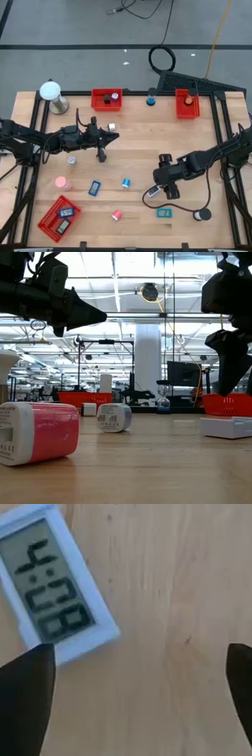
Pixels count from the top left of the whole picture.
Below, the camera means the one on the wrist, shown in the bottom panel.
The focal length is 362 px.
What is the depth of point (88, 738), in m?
0.147
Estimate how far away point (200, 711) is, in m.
0.149
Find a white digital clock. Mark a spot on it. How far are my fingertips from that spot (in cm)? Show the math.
Where the fingertips would meet: pixel (140, 657), depth ≈ 10.9 cm
White digital clock: pixel (46, 578), depth ≈ 13.9 cm
Forward = object depth - fingertip depth = 13.9 - 10.9 = 3.0 cm
Right of the fingertips ≈ -3.3 cm
Down from the fingertips ≈ -2.5 cm
Total distance = √(forward² + right² + down²) = √(3.0² + (-3.3)² + (-2.5)²) = 5.1 cm
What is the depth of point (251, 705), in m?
0.089
